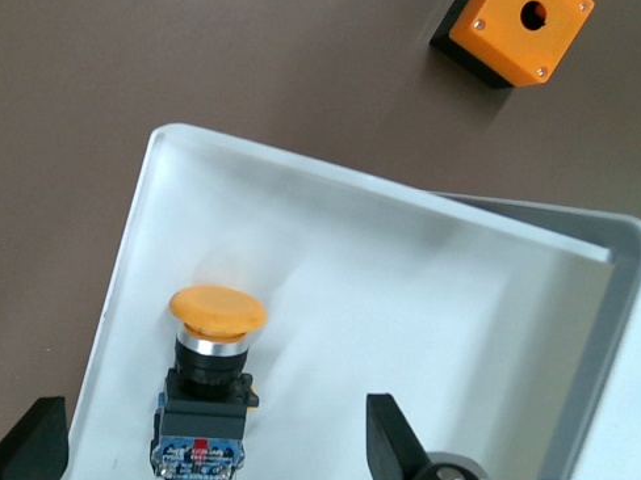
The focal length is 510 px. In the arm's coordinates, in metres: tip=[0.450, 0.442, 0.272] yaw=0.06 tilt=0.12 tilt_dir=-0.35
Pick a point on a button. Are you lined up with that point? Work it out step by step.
Button: pixel (208, 382)
Spot straight below the gripper: (212, 360)
Offset right in the image ~ -0.002 m
Offset up in the image ~ -0.009 m
Image right, in the arm's axes = (cos(yaw), sin(yaw)) = (cos(0.06), sin(0.06)) = (0.998, 0.060)
Image up, in the arm's axes = (-sin(yaw), cos(yaw)) = (-0.060, 0.998)
Move = offset right * image right + offset up * image up = -0.002 * (0.998, 0.060) + (-0.009) * (-0.060, 0.998) = (-0.001, -0.009) m
Goal = tip + move = (0.450, 0.442) + (-0.001, -0.009) = (0.449, 0.433) m
Length of the move = sqrt((-0.001)**2 + (-0.009)**2) = 0.009 m
Lined up (within 0.02 m)? 0.009 < 0.02, so yes
